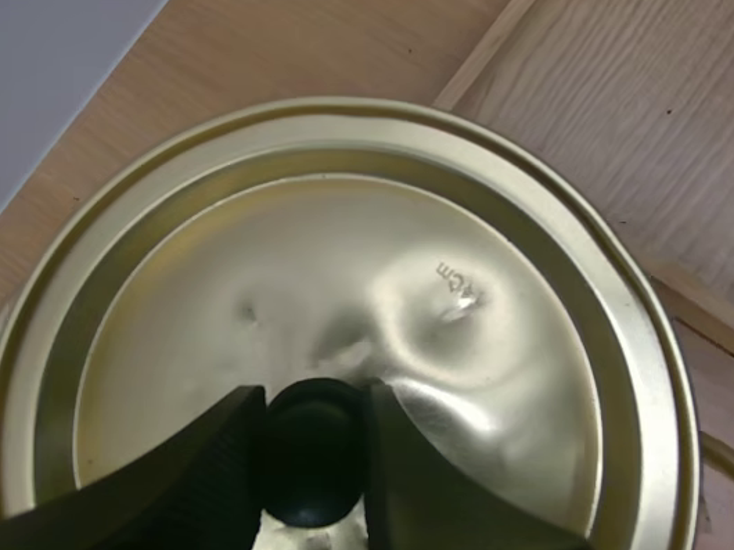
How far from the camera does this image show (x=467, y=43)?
0.245m

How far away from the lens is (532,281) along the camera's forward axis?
0.148 m

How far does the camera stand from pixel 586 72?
0.748ft

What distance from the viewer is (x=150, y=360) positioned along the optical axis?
0.156 metres

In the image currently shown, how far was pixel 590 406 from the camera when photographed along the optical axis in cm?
14.4

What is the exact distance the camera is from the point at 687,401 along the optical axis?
5.22 inches

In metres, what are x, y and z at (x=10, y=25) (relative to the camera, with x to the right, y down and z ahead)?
(-0.183, -0.128, 0.275)

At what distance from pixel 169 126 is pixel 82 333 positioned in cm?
13.5

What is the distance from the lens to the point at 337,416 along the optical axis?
118mm

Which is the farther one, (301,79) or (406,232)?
(301,79)

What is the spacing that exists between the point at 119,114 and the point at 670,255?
10.06 inches

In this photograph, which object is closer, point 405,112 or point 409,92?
point 405,112

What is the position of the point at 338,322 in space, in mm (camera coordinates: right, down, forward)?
(-8, 13, 152)

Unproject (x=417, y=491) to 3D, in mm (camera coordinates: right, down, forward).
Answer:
(7, 29, 72)

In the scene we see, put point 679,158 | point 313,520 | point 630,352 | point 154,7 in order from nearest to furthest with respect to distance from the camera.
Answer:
point 313,520 < point 630,352 < point 679,158 < point 154,7

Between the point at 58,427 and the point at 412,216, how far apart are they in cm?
11.6

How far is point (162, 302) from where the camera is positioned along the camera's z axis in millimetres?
157

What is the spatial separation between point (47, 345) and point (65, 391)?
1.4 cm

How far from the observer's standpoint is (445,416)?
0.147 m

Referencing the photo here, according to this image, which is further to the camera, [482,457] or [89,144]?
[89,144]

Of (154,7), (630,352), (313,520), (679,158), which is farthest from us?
(154,7)

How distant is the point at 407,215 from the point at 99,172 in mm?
178
